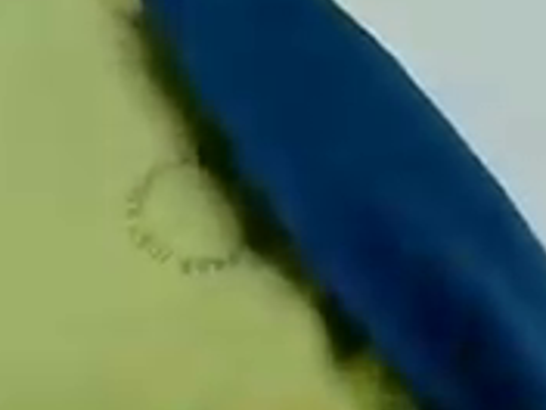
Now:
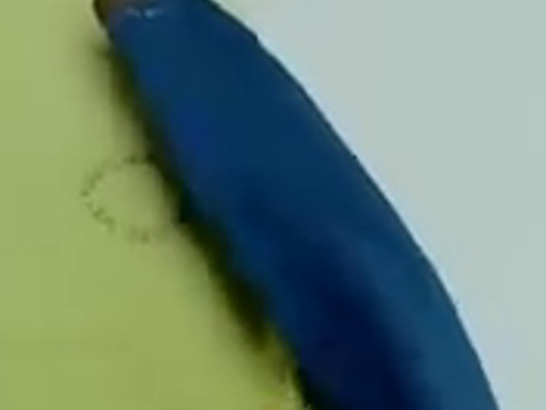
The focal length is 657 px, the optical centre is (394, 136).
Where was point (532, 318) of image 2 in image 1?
out of view
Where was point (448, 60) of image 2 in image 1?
out of view
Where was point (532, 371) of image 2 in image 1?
out of view
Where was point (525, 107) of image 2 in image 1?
out of view
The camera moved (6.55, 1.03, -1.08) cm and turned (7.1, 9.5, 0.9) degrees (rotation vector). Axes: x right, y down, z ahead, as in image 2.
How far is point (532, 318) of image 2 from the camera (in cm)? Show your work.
Same point in image 1: out of view, so can't triangulate
Depth ~ 18.1 cm
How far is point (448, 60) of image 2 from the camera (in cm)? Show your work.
Same point in image 1: out of view, so can't triangulate
Depth ~ 27.4 cm
